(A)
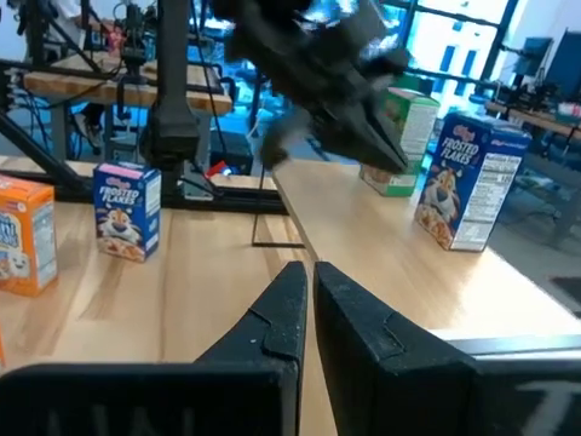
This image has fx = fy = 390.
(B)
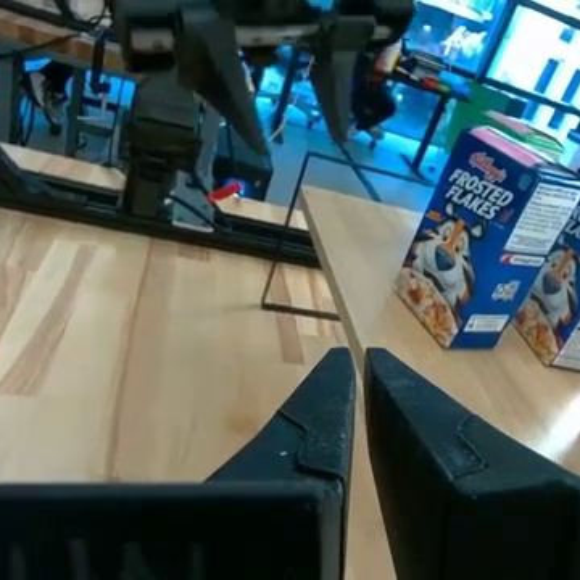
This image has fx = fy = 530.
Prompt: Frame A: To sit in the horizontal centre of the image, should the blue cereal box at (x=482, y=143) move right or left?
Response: left

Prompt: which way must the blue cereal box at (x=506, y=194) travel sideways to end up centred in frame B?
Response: left

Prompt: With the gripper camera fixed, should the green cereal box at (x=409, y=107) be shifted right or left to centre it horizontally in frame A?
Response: left

